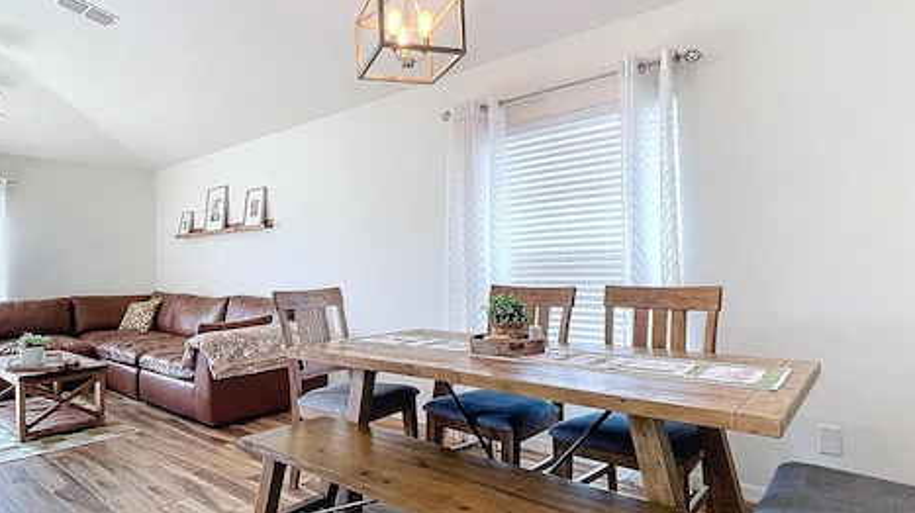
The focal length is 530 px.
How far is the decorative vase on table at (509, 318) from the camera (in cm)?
209.0
